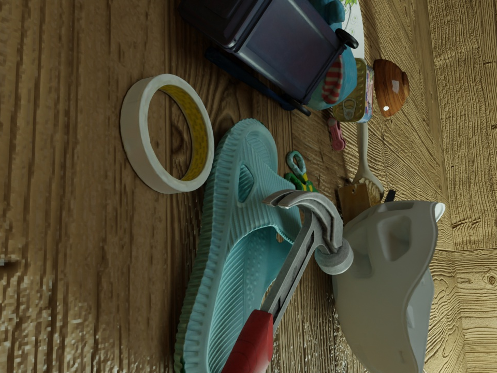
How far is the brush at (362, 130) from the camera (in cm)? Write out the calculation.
Edges: (358, 58), (370, 195)
Real size parallel to the image plane: about 24.0 cm
Size in pixels = sqrt((370 - 358)^2 + (195 - 58)^2) = 138 px
Focal length: about 480 px
Depth = focal length * real size / size in pixels = 480 * 24.0 / 138 = 83.5 cm
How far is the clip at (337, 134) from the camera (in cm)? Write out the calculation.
Edges: (333, 117), (339, 151)
Real size parallel to the image plane: about 5.6 cm
Size in pixels = sqrt((339 - 333)^2 + (151 - 117)^2) = 35 px
Depth = focal length * real size / size in pixels = 480 * 5.6 / 35 = 76.8 cm
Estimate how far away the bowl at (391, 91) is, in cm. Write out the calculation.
Edges: (380, 58), (388, 117)
Real size parallel to the image plane: about 14.9 cm
Size in pixels = sqrt((388 - 380)^2 + (117 - 58)^2) = 60 px
Depth = focal length * real size / size in pixels = 480 * 14.9 / 60 = 119.2 cm
